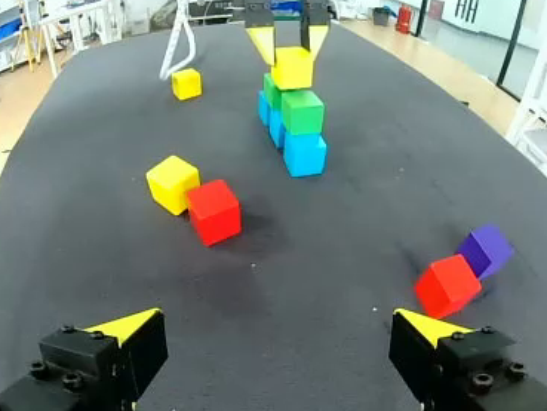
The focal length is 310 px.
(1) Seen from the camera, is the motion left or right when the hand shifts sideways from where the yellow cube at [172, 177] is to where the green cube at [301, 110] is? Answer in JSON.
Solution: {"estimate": "right"}
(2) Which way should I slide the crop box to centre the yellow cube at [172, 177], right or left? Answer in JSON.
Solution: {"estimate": "left"}
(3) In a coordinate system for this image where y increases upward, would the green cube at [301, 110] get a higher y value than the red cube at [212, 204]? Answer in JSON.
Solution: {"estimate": "yes"}
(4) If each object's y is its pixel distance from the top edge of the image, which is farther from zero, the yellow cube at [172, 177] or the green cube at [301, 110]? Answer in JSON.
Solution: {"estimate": "the yellow cube"}
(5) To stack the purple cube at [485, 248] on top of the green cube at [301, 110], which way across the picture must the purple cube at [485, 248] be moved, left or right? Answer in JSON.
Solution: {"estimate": "left"}
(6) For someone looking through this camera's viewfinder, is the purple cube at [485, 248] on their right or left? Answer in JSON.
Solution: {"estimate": "right"}
